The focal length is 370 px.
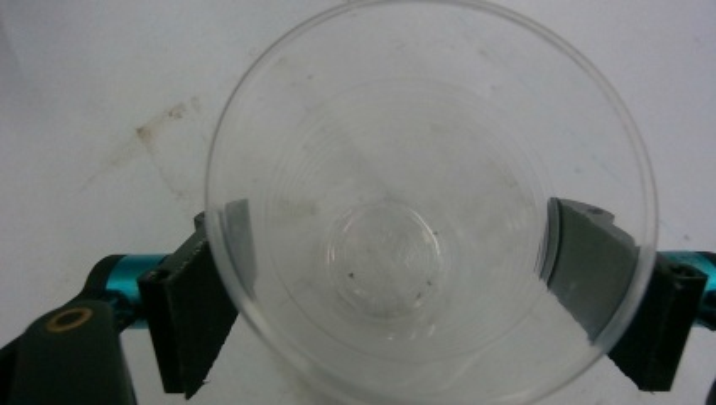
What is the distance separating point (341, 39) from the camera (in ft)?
0.582

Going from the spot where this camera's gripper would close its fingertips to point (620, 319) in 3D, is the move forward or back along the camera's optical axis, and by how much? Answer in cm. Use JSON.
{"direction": "back", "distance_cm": 4.1}

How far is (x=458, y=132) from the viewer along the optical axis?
0.164 m

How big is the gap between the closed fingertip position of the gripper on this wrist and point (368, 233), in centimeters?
3.9

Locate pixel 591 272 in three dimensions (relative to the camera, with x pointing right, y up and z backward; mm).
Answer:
(52, -16, -80)

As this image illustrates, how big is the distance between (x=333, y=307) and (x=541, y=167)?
107 millimetres

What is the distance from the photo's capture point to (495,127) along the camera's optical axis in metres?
0.165

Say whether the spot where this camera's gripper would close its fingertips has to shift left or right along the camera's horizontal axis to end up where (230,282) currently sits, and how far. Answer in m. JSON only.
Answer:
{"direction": "left", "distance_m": 0.037}

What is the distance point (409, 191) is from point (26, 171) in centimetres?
16.5

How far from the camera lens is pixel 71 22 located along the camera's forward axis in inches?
7.05

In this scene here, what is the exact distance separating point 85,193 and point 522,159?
7.40 inches

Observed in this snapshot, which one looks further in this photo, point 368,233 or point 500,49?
point 500,49

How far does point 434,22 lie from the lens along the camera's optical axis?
0.594ft

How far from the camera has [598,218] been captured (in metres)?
0.083

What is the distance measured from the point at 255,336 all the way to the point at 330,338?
0.028 m

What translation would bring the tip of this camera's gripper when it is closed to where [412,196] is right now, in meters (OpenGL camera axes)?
(0.014, 0.009, -0.042)

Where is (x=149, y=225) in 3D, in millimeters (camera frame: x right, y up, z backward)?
(-86, -10, -150)

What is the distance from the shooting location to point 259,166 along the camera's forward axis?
0.158 metres

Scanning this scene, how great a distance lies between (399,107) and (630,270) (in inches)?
4.62

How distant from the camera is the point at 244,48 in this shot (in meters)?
0.176

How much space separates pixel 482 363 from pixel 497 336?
0.038 feet

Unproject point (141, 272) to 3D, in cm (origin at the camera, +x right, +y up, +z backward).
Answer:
(-4.3, -1.4, -7.3)

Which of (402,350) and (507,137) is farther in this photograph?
(507,137)

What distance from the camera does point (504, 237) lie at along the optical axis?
150 mm
